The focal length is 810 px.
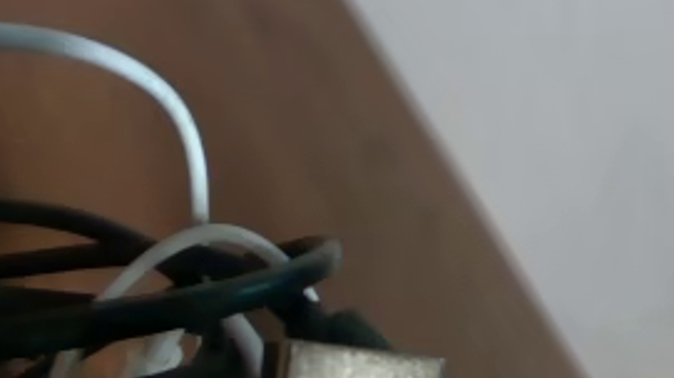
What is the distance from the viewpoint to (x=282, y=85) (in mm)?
487

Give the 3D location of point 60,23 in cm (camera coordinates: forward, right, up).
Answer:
(35.0, -11.8, 7.0)

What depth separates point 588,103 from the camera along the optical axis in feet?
2.036

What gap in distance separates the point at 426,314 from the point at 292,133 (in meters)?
0.190

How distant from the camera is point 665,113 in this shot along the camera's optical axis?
2.017 ft

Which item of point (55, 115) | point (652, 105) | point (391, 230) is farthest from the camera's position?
point (652, 105)

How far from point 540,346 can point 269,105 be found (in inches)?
17.85

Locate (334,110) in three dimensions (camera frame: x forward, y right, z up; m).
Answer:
(0.535, -0.002, 0.050)

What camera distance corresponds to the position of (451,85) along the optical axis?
2.089ft

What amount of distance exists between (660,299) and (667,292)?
0.59 inches

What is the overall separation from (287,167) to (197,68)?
8.4 centimetres

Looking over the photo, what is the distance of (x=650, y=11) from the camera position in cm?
55.6

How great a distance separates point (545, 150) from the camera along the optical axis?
66.5cm

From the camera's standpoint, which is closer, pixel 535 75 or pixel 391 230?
pixel 391 230

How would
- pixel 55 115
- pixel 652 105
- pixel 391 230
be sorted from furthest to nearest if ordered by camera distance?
1. pixel 652 105
2. pixel 391 230
3. pixel 55 115

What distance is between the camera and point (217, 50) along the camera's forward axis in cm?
43.9

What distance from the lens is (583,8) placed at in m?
0.563

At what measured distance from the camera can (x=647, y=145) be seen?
64.0cm

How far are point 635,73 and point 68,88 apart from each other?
1.353 feet

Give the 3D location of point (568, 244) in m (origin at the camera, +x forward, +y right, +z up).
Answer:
(0.744, 0.211, -0.052)

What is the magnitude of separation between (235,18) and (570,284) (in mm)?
472
